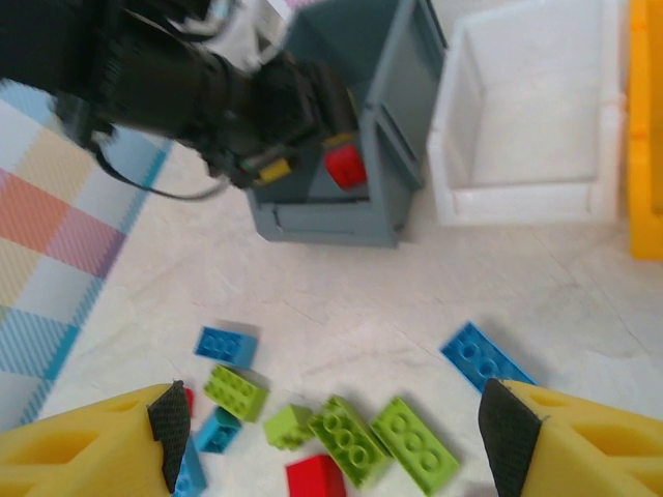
> am i right that the spot at (520, 417) is further from camera than the blue brick located at (223, 345)
No
> What's the distance from my viewpoint to the lime brick located at (414, 446)? Give it in centimetres. Tell me briefly.
The depth is 28.9 cm.
> Which sits in front relative to the camera, the spot at (223, 158) or the spot at (320, 352)? Tell me briefly.
The closer one is the spot at (223, 158).
> depth of the spot at (82, 76)
Give it in centimetres. Tell me briefly.
Somewhere near 19.5 cm.
> In this picture, how far from the camera is the spot at (644, 109)? Give it in centimetres. Tell me briefly.
It's roughly 23.8 cm from the lens.
> How far is the spot at (593, 51) from where the picture was taken? Give it in centimetres. Tell me briefly.
About 33.4 cm from the camera.
> At what distance from the camera does the spot at (279, 195) appear? Give it in centimetres. Tell me briefly.
42.9 cm or so.
